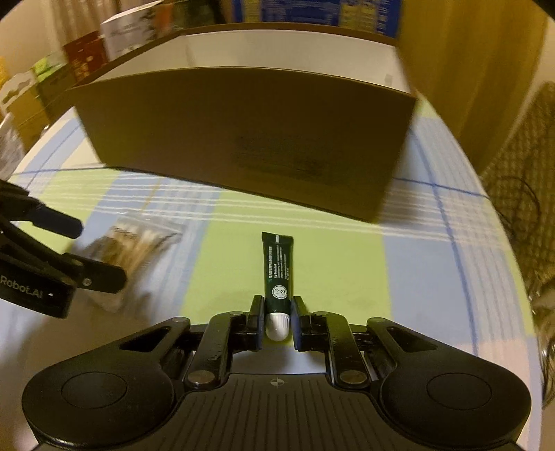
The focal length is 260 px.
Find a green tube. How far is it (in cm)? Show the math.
Position in the image: (278, 267)
Endpoints: (264, 286), (292, 286)
Apparent size = 292 − 264 = 28 px
True size ≈ 1.8 cm
Depth = focal length × true size / apparent size = 260 × 1.8 / 28 = 16.7 cm
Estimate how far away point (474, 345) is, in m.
0.143
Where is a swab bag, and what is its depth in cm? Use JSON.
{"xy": [139, 250], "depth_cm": 17.9}
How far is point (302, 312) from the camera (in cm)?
11.1
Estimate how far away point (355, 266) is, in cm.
18.9
